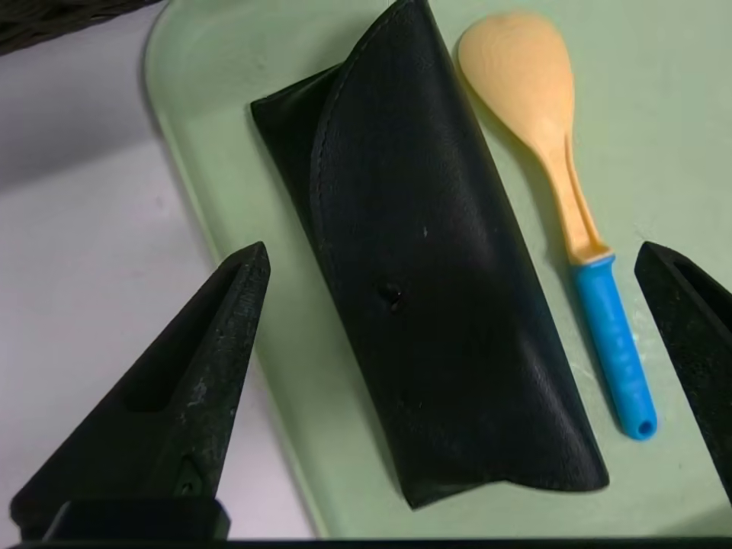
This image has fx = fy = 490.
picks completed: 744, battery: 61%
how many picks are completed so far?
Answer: 744 picks
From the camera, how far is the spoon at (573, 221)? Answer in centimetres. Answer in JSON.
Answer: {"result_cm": 18}
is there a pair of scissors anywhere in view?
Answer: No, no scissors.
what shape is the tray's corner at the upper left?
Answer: It's rounded.
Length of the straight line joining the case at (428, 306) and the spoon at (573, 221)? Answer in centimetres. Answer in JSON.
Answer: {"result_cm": 7}
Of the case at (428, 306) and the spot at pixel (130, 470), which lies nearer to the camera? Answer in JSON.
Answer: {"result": "spot at pixel (130, 470)"}
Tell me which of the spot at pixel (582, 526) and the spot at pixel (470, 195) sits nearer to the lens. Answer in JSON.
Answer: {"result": "spot at pixel (470, 195)"}
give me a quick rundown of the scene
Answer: A black leather-look case and a spoon with a blue handle are lying on a light green tray. The tray sits on a pale surface, with something dark and textured at the top left. Dark gripper fingers show at the left and right edges.
